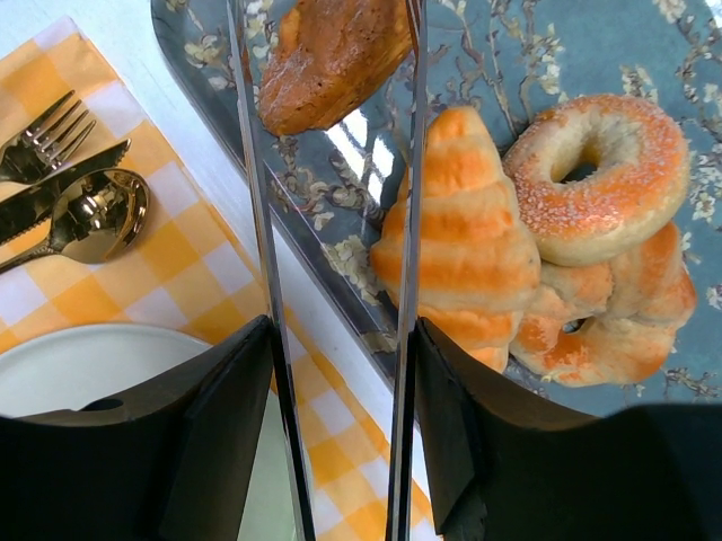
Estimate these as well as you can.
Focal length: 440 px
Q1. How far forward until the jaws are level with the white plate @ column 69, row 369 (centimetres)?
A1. 2.8 centimetres.

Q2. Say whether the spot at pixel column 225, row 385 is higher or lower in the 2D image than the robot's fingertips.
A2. Lower.

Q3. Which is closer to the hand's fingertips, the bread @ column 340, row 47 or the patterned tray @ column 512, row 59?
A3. The bread.

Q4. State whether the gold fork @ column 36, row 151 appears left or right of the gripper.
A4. Left.

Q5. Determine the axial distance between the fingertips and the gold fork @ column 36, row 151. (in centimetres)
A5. 10.9 centimetres.

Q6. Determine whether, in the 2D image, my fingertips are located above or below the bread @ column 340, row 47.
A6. Below.

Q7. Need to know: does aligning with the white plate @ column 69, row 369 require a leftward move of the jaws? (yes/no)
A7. Yes.

